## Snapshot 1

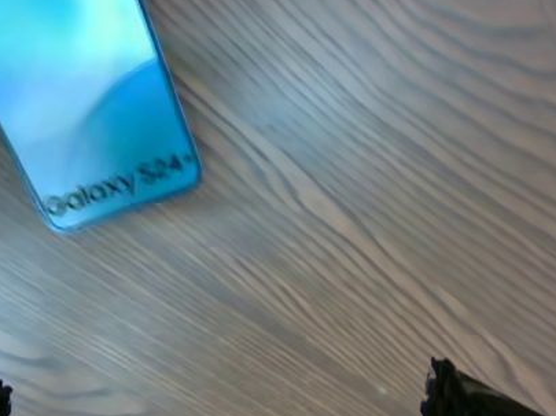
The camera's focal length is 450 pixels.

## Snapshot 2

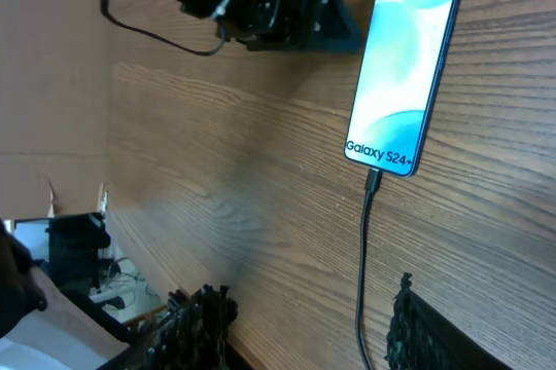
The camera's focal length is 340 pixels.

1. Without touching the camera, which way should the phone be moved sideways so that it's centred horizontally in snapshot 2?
left
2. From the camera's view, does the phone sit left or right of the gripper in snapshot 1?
left
